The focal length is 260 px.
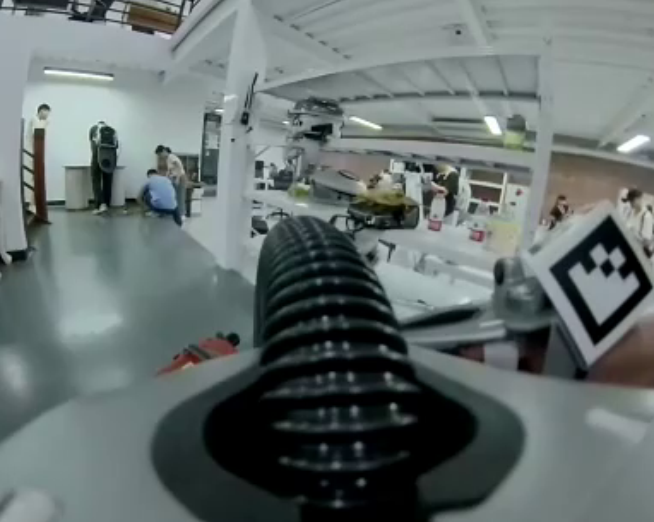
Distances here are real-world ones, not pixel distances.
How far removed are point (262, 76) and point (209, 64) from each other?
9.265 feet

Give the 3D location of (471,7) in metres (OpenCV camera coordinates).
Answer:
(1.104, -1.835, 1.199)

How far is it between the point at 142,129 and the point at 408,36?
15.606 feet

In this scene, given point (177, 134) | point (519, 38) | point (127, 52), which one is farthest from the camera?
point (177, 134)

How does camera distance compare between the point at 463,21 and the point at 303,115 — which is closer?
the point at 303,115

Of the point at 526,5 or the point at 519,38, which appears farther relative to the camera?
the point at 519,38

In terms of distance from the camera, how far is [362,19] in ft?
6.344

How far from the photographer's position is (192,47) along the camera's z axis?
7.799 feet

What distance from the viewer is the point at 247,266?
2.332m

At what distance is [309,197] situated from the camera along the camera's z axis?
186.8cm

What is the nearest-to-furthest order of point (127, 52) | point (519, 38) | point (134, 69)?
point (519, 38) < point (127, 52) < point (134, 69)

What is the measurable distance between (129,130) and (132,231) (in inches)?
95.61

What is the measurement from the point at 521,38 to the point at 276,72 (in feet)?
12.262

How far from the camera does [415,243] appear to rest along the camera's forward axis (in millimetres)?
1096

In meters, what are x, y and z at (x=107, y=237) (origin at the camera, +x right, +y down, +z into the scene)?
(-2.623, -0.189, 2.545)

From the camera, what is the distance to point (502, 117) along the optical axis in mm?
3734

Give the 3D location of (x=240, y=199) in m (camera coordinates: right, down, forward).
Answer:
(-0.729, -0.504, 2.059)

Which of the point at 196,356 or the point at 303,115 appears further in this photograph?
the point at 303,115

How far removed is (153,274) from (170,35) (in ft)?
13.136

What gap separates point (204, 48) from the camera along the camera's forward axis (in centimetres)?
245.1

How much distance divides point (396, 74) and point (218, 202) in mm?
1746

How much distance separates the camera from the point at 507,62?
749mm

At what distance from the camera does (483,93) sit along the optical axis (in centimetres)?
118.4
